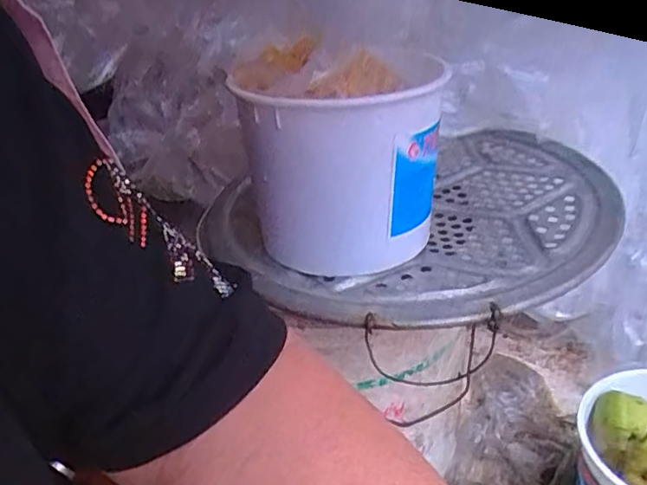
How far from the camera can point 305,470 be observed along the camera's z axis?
0.22m

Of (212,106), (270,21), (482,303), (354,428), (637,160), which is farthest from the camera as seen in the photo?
(637,160)

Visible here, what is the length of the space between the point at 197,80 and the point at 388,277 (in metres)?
0.46

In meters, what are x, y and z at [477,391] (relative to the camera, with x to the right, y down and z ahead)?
(0.231, 0.222, 0.907)

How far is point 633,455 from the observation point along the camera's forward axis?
0.64 meters

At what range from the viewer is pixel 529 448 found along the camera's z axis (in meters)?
0.81

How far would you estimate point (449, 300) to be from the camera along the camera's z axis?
0.50 m

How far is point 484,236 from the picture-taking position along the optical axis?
586 millimetres

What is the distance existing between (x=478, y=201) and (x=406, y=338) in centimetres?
18.5

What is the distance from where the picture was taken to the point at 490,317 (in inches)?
18.93

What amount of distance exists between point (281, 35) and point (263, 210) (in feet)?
0.54

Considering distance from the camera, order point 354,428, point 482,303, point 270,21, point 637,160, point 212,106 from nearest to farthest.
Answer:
point 354,428, point 482,303, point 270,21, point 212,106, point 637,160

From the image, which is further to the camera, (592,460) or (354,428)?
(592,460)

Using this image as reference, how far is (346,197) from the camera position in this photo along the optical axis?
514 millimetres

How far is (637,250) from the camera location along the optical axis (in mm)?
800

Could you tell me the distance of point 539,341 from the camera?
3.317ft

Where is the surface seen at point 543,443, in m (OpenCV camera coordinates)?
(0.294, 0.269, 0.811)

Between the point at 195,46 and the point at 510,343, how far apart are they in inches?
27.33

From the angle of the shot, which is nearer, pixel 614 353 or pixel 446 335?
pixel 446 335

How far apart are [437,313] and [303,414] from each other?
27.0cm

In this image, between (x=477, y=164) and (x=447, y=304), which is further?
(x=477, y=164)

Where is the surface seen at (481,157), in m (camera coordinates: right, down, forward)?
(0.193, -0.105, 0.744)

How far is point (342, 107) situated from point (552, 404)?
0.61 metres
